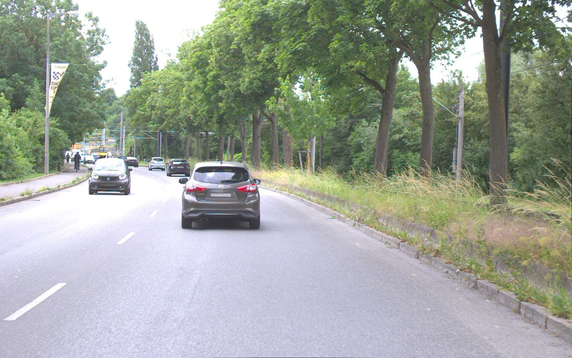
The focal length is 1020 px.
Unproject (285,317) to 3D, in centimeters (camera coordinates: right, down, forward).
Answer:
(1, 138, 1002)

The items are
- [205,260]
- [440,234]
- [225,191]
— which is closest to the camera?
[205,260]

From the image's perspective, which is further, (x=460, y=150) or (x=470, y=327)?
(x=460, y=150)

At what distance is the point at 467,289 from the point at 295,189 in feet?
105

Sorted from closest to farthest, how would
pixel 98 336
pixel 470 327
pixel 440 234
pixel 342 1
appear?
1. pixel 98 336
2. pixel 470 327
3. pixel 440 234
4. pixel 342 1

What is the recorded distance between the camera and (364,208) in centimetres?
2786

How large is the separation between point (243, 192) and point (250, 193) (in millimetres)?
166

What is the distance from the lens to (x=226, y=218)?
21844mm

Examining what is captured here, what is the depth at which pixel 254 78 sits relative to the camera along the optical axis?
202ft

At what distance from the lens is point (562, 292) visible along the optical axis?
10.2 metres

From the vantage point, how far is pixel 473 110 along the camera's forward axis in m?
71.7

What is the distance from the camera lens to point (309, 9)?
2845 cm

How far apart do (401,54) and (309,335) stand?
25.7 metres

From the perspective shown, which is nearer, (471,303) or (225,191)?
(471,303)

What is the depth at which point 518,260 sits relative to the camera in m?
12.4

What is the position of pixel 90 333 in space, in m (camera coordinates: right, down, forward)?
(-1.72, 1.39, 9.09)

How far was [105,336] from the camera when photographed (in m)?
8.90

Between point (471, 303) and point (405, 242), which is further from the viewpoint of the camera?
point (405, 242)

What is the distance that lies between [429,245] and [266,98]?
49.7m

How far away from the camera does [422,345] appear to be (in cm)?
880

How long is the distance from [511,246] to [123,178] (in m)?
32.7

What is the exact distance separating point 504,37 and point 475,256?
31.1 ft

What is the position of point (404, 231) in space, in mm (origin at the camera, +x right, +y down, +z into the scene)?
(2298, 1069, 19562)
